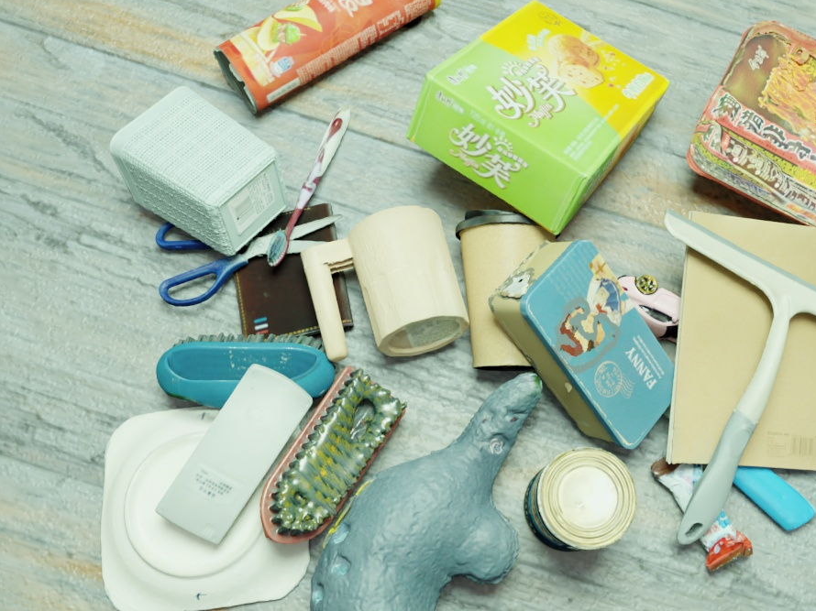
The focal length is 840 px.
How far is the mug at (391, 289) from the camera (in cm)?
71.1
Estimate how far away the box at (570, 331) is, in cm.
69.0
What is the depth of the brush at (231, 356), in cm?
68.8
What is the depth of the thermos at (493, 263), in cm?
72.9
